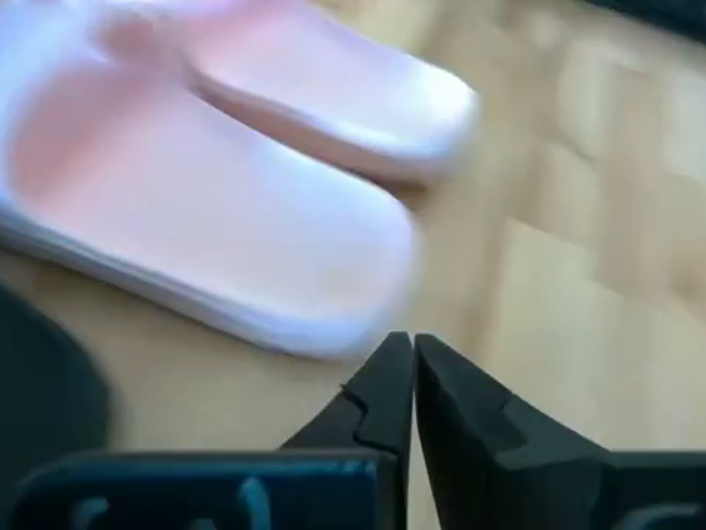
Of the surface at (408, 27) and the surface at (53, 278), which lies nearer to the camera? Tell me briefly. The surface at (53, 278), it seems.
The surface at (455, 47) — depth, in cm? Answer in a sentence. It's about 34.8 cm away.
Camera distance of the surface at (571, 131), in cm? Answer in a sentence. I'd estimate 31.1 cm.
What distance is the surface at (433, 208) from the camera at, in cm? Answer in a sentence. I'd say 25.4 cm.
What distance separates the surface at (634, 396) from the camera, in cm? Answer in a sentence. It's about 20.7 cm away.
